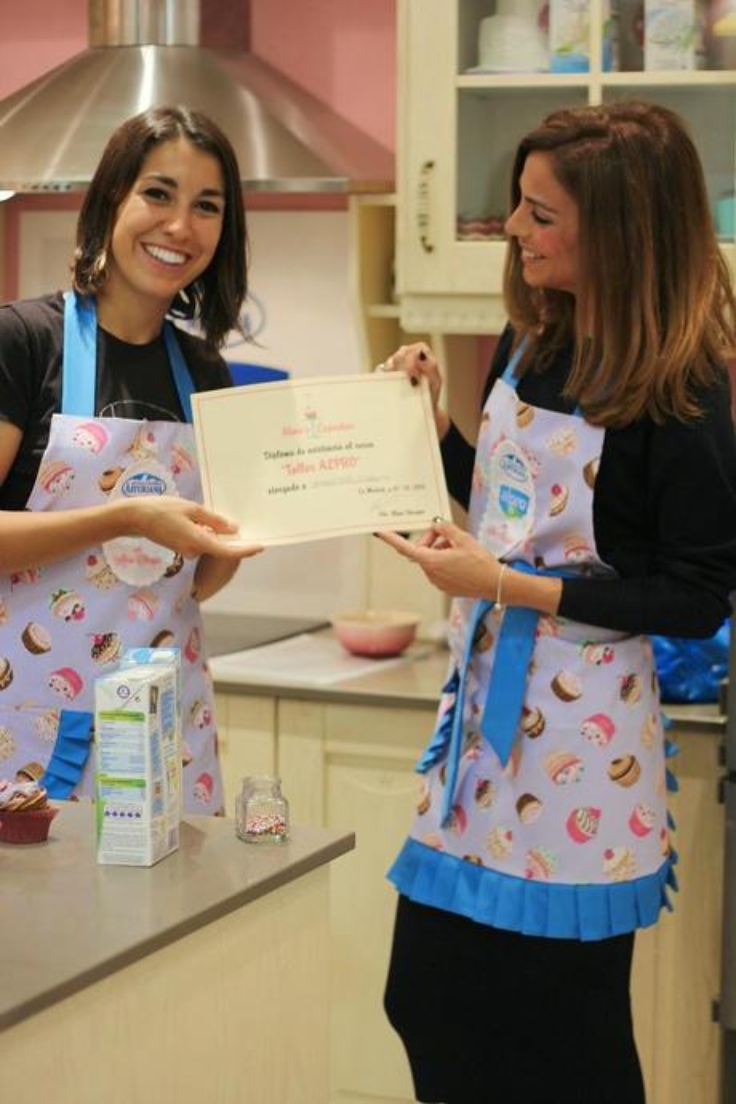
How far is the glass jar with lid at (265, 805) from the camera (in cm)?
180.5
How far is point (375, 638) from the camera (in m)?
3.33
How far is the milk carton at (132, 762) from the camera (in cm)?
171.2
